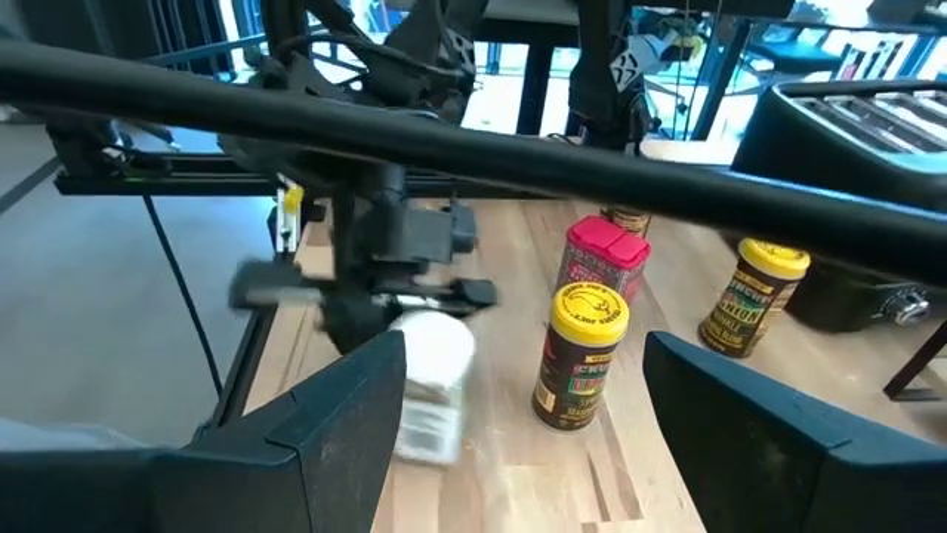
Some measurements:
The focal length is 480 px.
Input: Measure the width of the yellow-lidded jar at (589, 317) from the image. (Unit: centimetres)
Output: 4.3 centimetres
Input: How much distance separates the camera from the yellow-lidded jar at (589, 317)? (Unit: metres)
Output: 0.298 metres
